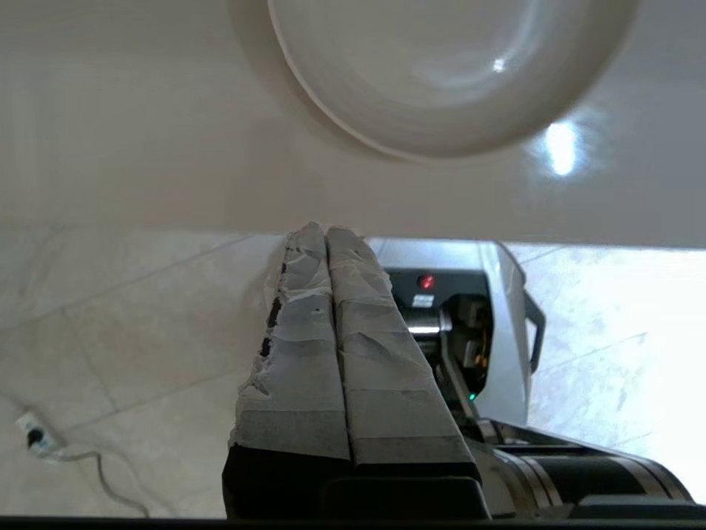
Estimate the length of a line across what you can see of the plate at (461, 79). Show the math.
Physical span ~ 16.4 cm
Edges: (296, 79), (597, 79)
Span in pixels = 597 - 296 = 301 px
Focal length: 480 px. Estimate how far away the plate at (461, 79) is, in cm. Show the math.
Distance = focal length * physical span / span in pixels = 480 * 16.4 / 301 = 26.2 cm
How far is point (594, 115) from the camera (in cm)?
29.1
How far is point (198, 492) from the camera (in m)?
1.423
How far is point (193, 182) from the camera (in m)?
0.290
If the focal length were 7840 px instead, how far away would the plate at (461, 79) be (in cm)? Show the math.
Distance = focal length * physical span / span in pixels = 7840 * 16.4 / 301 = 427.2 cm
